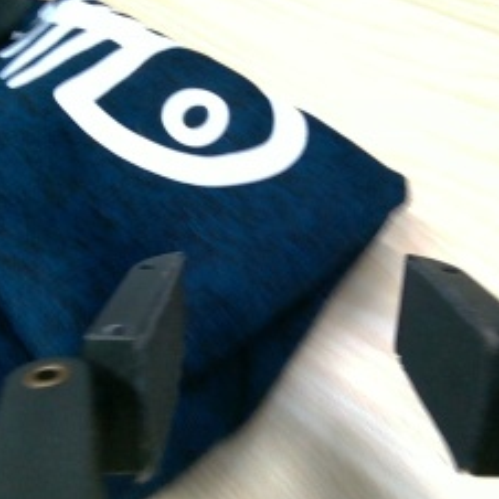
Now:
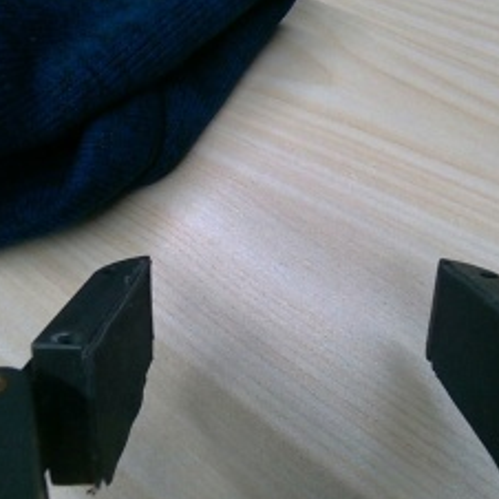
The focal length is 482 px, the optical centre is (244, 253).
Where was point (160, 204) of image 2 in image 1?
[228, 466]
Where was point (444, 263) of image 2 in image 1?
on the gripper
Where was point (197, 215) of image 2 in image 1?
[268, 489]
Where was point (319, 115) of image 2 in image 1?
hidden
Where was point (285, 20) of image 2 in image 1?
[373, 231]
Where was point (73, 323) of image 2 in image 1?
on the gripper
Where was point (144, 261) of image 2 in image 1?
on the gripper
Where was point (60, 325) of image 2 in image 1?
on the gripper
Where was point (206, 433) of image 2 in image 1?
out of view
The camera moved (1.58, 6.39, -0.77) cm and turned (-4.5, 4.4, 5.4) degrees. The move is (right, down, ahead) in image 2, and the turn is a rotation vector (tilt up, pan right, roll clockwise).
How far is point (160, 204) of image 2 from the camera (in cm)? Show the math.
Same point in image 1: (228, 466)
Lens distortion: small
Without the rotation = (228, 466) rotated by (4.5, -4.4, -5.4) degrees = (210, 425)
Shift in y = 425 − 204 = 221 px
Pixels from centre = 425 − 253 = 172 px
Depth = (focal length × move down − pixels from centre × move ahead) / shift = (482 × 6.39 − 172 × (-0.77)) / 221 = (3079.98 − (-132.44)) / 221 = 3212.42 / 221 = 14.5 cm
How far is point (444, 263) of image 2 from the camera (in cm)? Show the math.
Same point in image 1: it moves with the camera, so can't triangulate
Estimated depth ≈ 9.0 cm
